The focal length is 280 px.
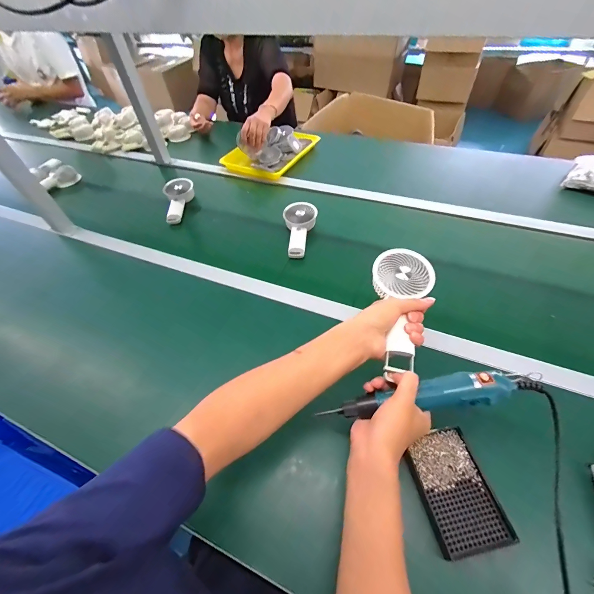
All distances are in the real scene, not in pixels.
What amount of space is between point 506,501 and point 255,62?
1.540 metres

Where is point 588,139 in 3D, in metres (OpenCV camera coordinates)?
(1.904, -1.029, 1.845)

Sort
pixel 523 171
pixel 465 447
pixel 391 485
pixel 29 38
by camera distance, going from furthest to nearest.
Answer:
pixel 29 38, pixel 523 171, pixel 465 447, pixel 391 485

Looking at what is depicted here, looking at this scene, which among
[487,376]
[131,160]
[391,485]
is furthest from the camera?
[131,160]

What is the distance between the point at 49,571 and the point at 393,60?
9.069ft

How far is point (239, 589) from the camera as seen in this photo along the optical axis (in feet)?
1.116

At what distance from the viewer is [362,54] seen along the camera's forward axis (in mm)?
2225

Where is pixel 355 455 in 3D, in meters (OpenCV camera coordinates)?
(0.069, 0.186, 0.333)

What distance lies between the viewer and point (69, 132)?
1.229 meters

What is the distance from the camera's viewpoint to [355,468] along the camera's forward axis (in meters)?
0.325

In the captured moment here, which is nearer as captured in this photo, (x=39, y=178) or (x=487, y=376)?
(x=487, y=376)

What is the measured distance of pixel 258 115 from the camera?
0.940 meters

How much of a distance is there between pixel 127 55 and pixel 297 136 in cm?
57.5

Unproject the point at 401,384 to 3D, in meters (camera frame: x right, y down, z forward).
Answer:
(0.128, 0.108, 0.347)

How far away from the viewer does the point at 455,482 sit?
0.387 m

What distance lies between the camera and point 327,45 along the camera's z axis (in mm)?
2188

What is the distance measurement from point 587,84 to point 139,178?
2641 millimetres

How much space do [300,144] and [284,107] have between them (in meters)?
0.151

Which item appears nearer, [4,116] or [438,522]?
[438,522]

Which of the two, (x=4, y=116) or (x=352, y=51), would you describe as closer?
(x=4, y=116)

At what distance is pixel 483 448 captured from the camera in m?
0.401

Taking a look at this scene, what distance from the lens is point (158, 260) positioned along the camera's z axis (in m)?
0.790

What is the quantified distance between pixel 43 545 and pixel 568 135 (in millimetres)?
2885
